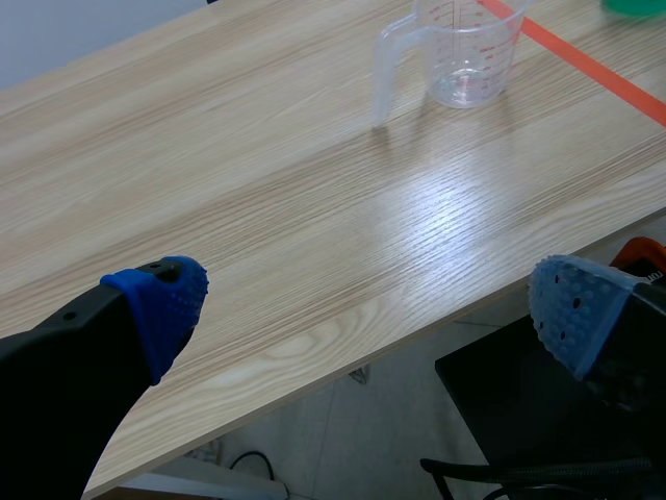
<question>I need to know which of the surface at (232, 414) and the surface at (484, 367) is farther from the camera.</question>
<answer>surface at (484, 367)</answer>
<question>camera to the surface at (460, 311) distance pls
(Unit: cm) Leave out the unit.</question>
<answer>28.1</answer>
<question>Can you tell if the surface at (117, 105) is closer to the camera than the surface at (567, 423)? Answer yes or no.</question>
<answer>no</answer>
<question>For this image, determine the depth of the surface at (498, 392). (Unit: cm) Leave out the unit.</question>
<answer>46.2</answer>
<question>Does the surface at (389, 446) fall at a range of less than 50cm from the camera? Answer yes or no.</question>
<answer>no</answer>
<question>If you stretched a string from the surface at (484, 367) straight to the surface at (567, 423), how long would it be? (Unit: cm) Leave out the unit.</question>
<answer>9.9</answer>
